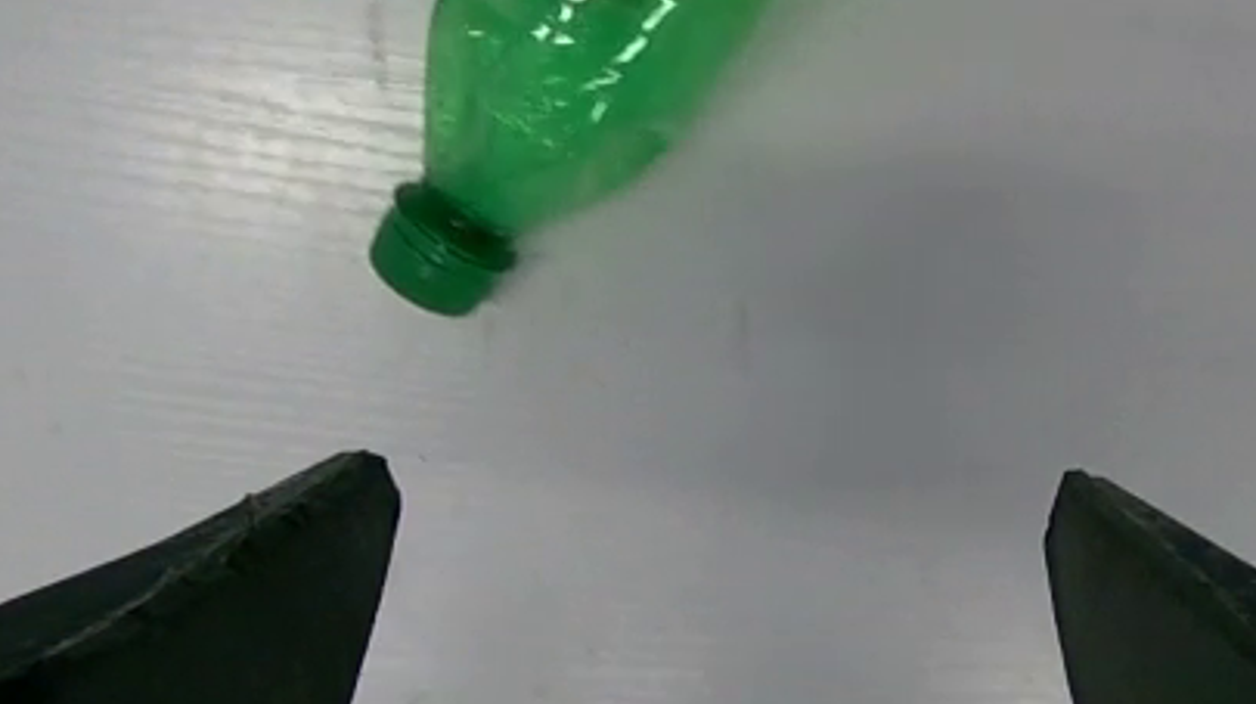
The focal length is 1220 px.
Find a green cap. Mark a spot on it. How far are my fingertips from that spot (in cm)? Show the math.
Where the fingertips would meet: pixel (716, 486), depth ≈ 14.9 cm
Green cap: pixel (438, 252), depth ≈ 26.8 cm
Ahead = object depth - fingertip depth = 26.8 - 14.9 = 11.9 cm
Right of the fingertips ≈ -6.6 cm
Down from the fingertips ≈ -3.8 cm
Distance = √(ahead² + right² + down²) = √(11.9² + (-6.6)² + (-3.8)²) = 14.1 cm
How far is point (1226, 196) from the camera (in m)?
0.308
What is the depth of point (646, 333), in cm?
30.4
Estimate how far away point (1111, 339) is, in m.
0.314
